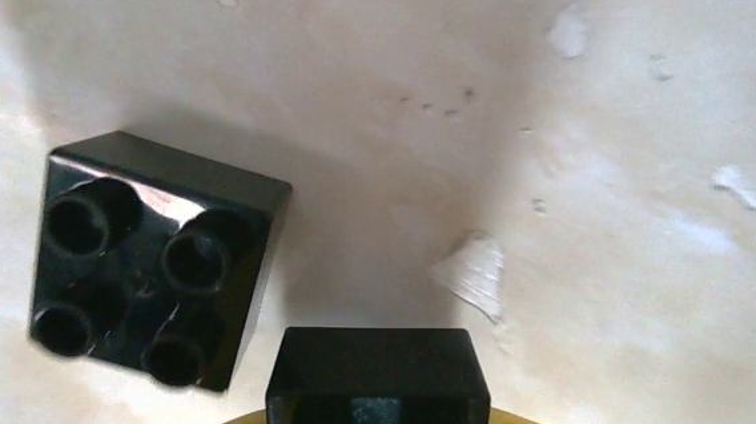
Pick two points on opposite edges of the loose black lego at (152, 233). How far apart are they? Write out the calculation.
Actual span ≈ 3.5 cm
Opposite edges: (116, 364), (176, 151)
Span in the image = √((176 - 116)² + (364 - 151)²) = 221 px
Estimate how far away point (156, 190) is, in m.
0.073
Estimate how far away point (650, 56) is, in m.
0.082
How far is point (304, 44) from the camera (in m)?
0.082
